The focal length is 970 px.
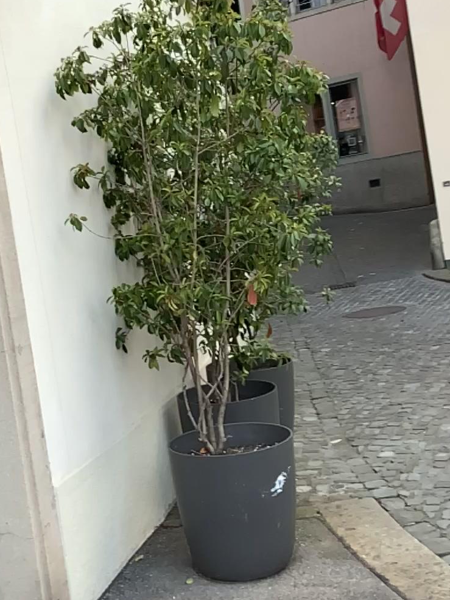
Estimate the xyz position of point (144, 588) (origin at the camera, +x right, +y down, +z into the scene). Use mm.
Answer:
(-329, 1160, 3986)

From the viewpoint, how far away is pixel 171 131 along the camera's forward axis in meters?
4.35

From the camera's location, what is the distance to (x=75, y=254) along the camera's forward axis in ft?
13.7

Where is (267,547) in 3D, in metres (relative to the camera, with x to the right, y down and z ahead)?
(0.17, 0.99, 4.00)

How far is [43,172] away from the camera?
4015mm

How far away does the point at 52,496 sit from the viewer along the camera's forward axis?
12.2 ft

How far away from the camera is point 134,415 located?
474 cm

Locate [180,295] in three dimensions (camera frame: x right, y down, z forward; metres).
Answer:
(-0.20, -0.02, 4.31)

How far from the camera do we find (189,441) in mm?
4245

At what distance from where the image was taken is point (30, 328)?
12.0 feet

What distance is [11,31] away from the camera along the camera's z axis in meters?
3.87

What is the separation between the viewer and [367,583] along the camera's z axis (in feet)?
12.6
